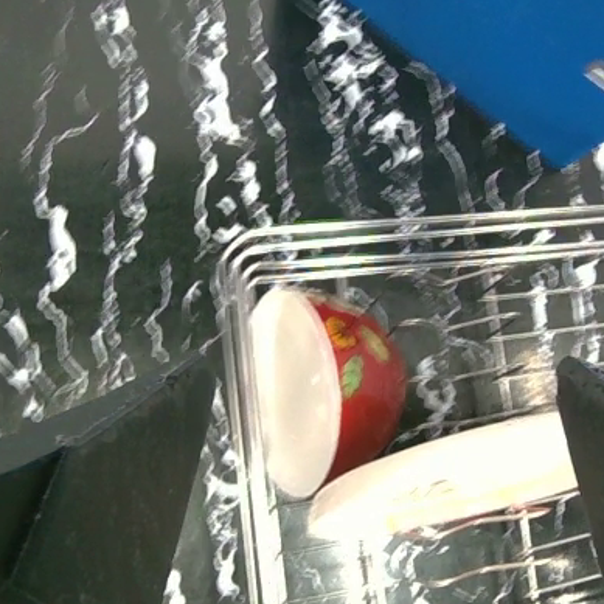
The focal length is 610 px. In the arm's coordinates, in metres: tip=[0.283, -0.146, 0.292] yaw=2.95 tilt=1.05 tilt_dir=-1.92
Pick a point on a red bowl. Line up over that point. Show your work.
Red bowl: at (328, 367)
Where the gripper would land: (295, 381)
Offset right in the image ≈ 0.009 m
Offset up in the image ≈ 0.006 m
Image right, in the arm's axes = (cos(yaw), sin(yaw)) = (cos(2.95), sin(2.95)) = (-0.982, 0.190)
Image up, in the arm's axes = (-sin(yaw), cos(yaw)) = (-0.190, -0.982)
Move = offset right * image right + offset up * image up = 0.009 * (-0.982, 0.190) + 0.006 * (-0.190, -0.982) = (-0.010, -0.004) m
Target = tip + move = (0.283, -0.146) + (-0.010, -0.004) = (0.273, -0.150) m
Distance to move = sqrt((-0.010)^2 + (-0.004)^2) = 0.011 m
Lined up to begin with (within 0.02 m)? 0.011 < 0.02, so yes
